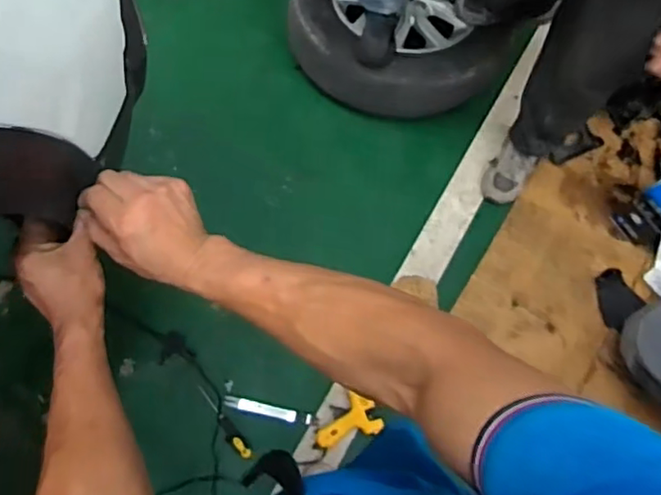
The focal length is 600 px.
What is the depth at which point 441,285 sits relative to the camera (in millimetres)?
1709

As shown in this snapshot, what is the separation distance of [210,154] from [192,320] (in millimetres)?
493

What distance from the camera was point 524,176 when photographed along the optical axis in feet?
5.833

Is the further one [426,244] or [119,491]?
[426,244]

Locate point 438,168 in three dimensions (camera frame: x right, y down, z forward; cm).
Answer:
(29.6, -22.5, 176.2)

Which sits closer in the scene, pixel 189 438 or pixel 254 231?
pixel 189 438

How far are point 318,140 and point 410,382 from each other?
135.8 cm

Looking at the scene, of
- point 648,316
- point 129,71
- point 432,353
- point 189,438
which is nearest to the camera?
point 432,353

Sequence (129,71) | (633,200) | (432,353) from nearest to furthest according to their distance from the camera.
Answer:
(432,353) < (129,71) < (633,200)

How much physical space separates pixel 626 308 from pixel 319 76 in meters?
1.017

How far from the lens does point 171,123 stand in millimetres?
1714

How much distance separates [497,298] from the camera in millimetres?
1676

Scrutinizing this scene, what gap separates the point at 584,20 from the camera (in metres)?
1.352

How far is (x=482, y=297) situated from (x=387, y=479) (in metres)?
1.143

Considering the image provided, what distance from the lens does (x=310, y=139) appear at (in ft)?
5.703

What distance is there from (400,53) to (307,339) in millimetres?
1364

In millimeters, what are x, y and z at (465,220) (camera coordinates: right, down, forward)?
(364, -77, 1758)

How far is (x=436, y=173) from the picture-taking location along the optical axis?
1758 mm

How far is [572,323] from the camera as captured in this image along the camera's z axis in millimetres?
1693

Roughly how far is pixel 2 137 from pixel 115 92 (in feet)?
0.557

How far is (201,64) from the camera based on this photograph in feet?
5.728

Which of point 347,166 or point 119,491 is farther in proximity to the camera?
point 347,166

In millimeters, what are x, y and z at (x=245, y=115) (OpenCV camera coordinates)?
(-251, -390, 1747)
